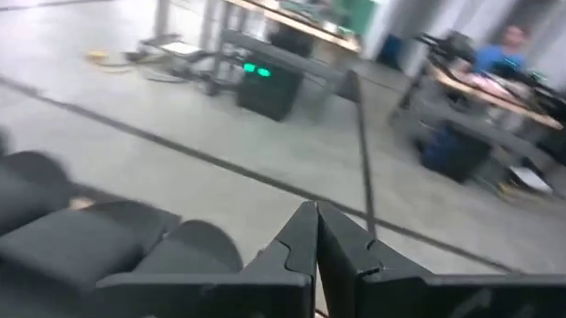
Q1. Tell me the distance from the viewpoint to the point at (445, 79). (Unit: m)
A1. 2.704 m

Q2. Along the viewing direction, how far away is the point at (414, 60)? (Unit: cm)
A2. 554.8 cm

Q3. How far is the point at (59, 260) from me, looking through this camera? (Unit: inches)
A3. 9.0 in

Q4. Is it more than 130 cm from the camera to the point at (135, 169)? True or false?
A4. true

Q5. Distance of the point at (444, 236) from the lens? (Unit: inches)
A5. 85.0 in

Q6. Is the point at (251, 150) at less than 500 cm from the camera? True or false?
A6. true

